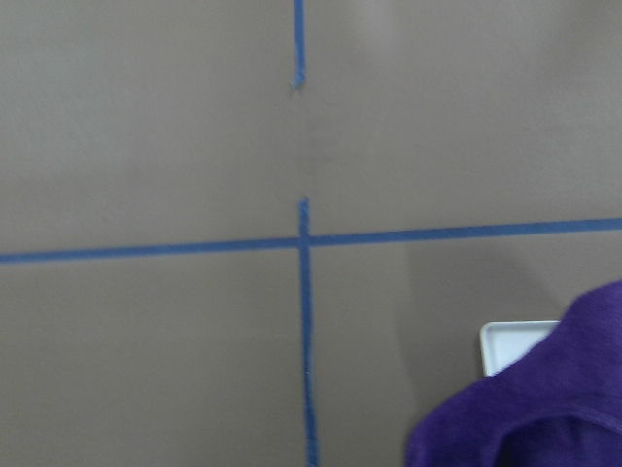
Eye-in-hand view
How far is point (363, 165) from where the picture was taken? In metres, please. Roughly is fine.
Close to 0.42 metres.
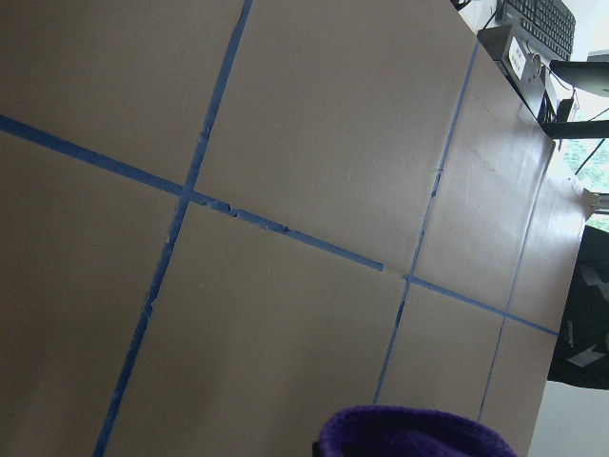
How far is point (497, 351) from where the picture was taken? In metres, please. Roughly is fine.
Close to 0.95 metres.
